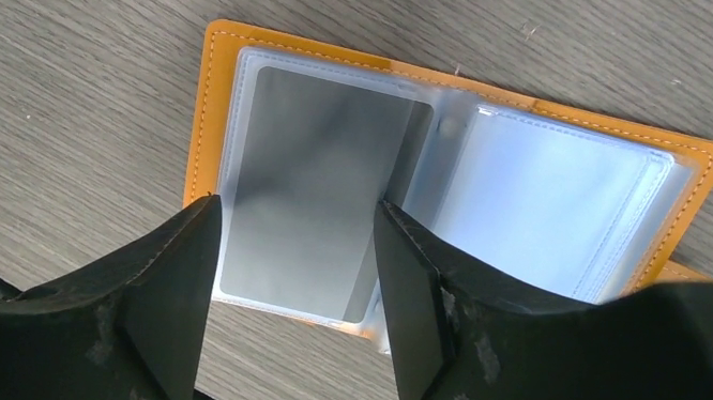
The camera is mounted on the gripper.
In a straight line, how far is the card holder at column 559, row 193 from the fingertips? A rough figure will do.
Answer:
approximately 8 cm
